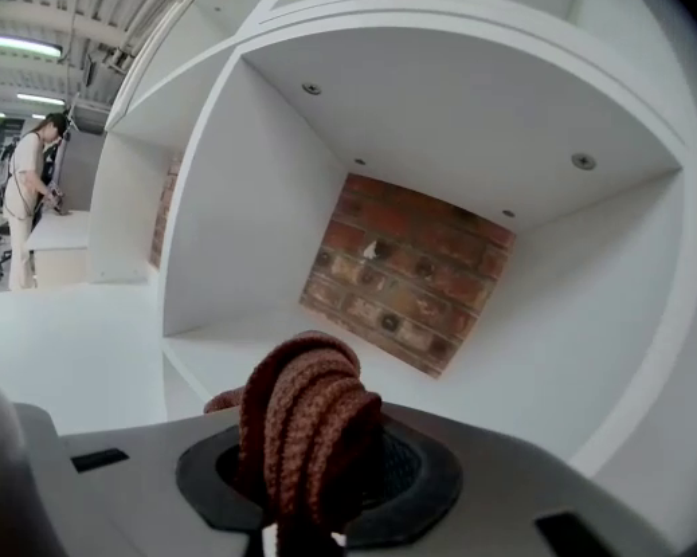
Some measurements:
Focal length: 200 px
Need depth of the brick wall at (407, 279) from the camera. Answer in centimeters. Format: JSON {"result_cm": 36.5}
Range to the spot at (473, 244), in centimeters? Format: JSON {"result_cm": 32.6}
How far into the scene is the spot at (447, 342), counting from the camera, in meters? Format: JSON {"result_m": 0.345}
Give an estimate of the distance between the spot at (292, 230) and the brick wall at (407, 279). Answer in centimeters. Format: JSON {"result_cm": 22.4}
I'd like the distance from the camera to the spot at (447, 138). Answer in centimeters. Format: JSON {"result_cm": 13.6}
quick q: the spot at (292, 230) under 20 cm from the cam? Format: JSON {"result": false}
